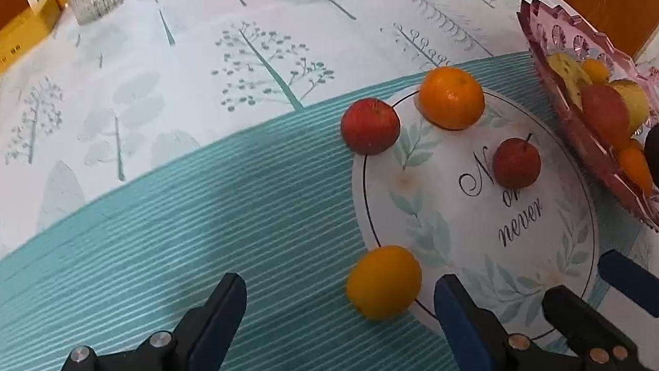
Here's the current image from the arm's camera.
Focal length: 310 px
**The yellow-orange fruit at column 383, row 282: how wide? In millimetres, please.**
35

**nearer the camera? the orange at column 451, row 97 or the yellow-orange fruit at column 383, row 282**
yellow-orange fruit

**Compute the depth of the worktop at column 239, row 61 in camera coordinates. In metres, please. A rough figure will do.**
0.21

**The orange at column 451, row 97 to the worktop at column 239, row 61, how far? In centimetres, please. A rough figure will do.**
16

